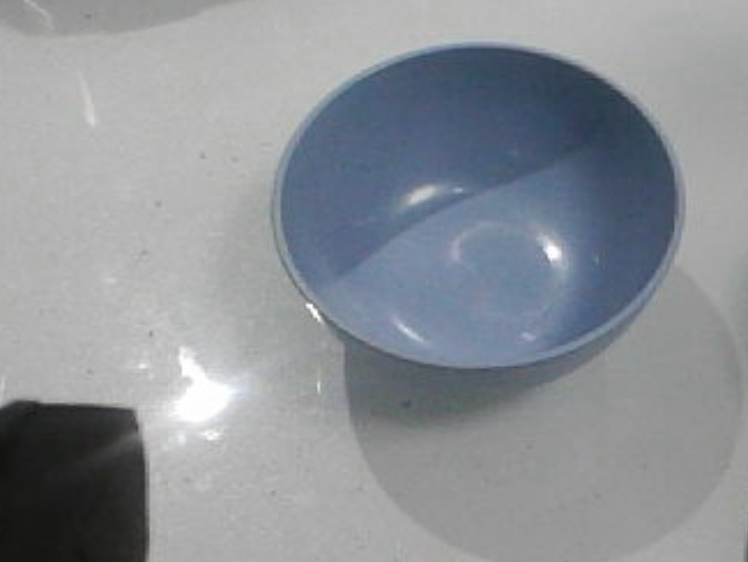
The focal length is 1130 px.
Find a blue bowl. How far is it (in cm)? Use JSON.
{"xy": [479, 201], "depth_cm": 42.6}
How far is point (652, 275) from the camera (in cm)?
34.3
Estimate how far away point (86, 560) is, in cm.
9.3
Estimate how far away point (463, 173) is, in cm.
42.6
